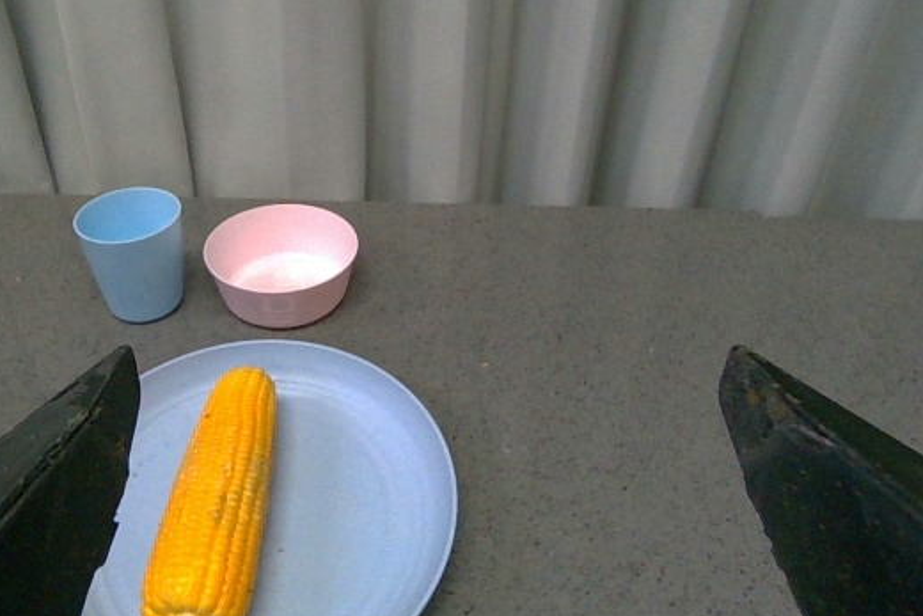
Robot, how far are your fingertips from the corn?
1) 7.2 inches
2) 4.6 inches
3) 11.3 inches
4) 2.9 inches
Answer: 3
